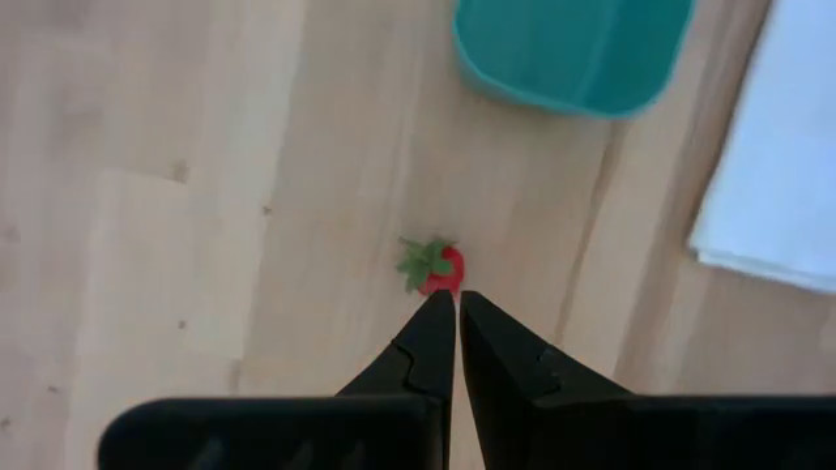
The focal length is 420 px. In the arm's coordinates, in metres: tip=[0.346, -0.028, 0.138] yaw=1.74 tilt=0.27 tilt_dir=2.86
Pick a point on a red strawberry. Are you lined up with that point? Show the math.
Red strawberry: at (431, 265)
Going straight down, the gripper lands at: (412, 249)
Error right in the image ≈ 0.008 m
Error up in the image ≈ -0.007 m
Image right, in the arm's axes = (cos(yaw), sin(yaw)) = (cos(1.74), sin(1.74)) = (-0.168, 0.986)
Image up, in the arm's axes = (-sin(yaw), cos(yaw)) = (-0.986, -0.168)
Move = error right · image right + error up · image up = 0.008 · (-0.168, 0.986) + (-0.007) · (-0.986, -0.168) = (0.006, 0.009) m
Goal = tip + move = (0.346, -0.028) + (0.006, 0.009) = (0.352, -0.019) m
Distance to move = √(0.006² + 0.009²) = 0.011 m
Lined up (within 0.02 m)? 0.011 < 0.02, so yes
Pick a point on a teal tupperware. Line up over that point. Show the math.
Teal tupperware: at (567, 56)
Going straight down, the gripper lands at: (412, 249)
Error right in the image ≈ 0.087 m
Error up in the image ≈ 0.107 m
Image right, in the arm's axes = (cos(yaw), sin(yaw)) = (cos(1.74), sin(1.74)) = (-0.168, 0.986)
Image up, in the arm's axes = (-sin(yaw), cos(yaw)) = (-0.986, -0.168)
Move = error right · image right + error up · image up = 0.087 · (-0.168, 0.986) + 0.107 · (-0.986, -0.168) = (-0.120, 0.068) m
Goal = tip + move = (0.346, -0.028) + (-0.120, 0.068) = (0.226, 0.040) m
Distance to move = √((-0.120)² + 0.068²) = 0.138 m
Lined up already (within 0.02 m)? 0.138 ≥ 0.02, so no
